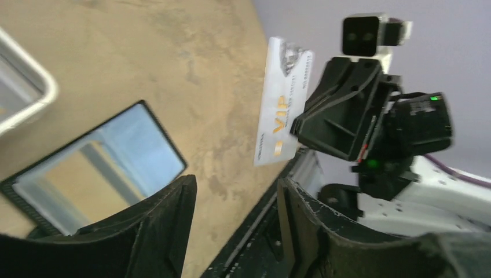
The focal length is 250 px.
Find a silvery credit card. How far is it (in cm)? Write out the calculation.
Position in the image: (290, 59)
Edges: (277, 161), (291, 43)
Apparent size = sqrt((291 - 277)^2 + (161 - 43)^2) = 119 px
Actual size: about 8.4 cm
Distance from the camera = focal length * actual size / apparent size = 250 * 8.4 / 119 = 17.6 cm
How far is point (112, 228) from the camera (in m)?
0.072
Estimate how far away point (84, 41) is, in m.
0.259
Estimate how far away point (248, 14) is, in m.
0.617
